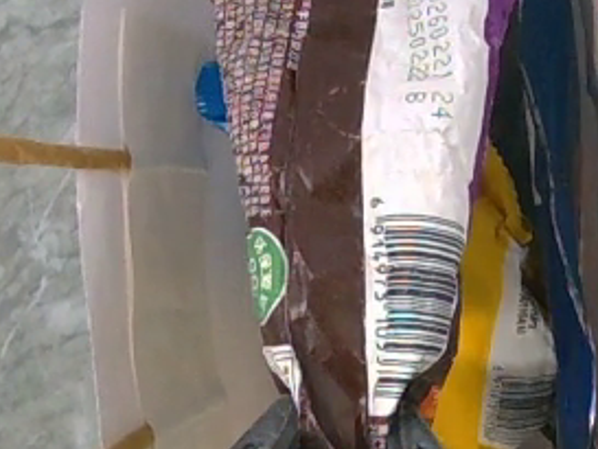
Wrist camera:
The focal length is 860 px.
Input: Compared with the spot at <358, 404>, is the spot at <134, 143> farther from the camera?
Output: Yep.
Input: The spot at <327, 193> — depth? A rough figure will do. Spell it out.
Output: One hundred thirty-seven millimetres.
Input: Could you tell me how far apart the spot at <134, 143> and the spot at <577, 399> really are? A rough figure will do. Spell it out.
Output: One hundred six millimetres.
Input: hey which is further back, the spot at <577, 399> or the spot at <305, 79>
Output: The spot at <577, 399>.
Input: Is the spot at <566, 20> more remote from the camera than the spot at <373, 18>?
Output: Yep.
Input: How far would I have to move to get from the spot at <358, 404> to the spot at <327, 193> in a straight line? A rough figure will do. Spell it out.
Output: Thirty-three millimetres.
